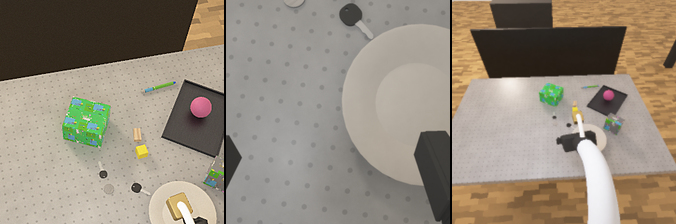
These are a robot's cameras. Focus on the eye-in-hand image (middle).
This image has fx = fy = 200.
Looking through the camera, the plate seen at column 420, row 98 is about 198 mm away.
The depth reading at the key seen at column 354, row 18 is 213 mm.
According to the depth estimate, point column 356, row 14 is 213 mm from the camera.
